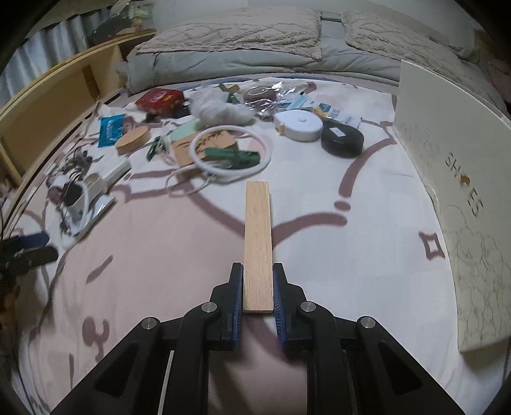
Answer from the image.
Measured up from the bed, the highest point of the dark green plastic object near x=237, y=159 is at 2.1 centimeters.
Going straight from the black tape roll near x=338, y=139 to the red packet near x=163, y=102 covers 29.3 centimeters.
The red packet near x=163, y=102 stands 5.8 centimeters high.
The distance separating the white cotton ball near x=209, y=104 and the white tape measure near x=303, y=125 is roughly 11.1 centimeters.
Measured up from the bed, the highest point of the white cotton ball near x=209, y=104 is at 5.7 centimeters.
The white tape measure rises 1.7 centimeters from the bed.
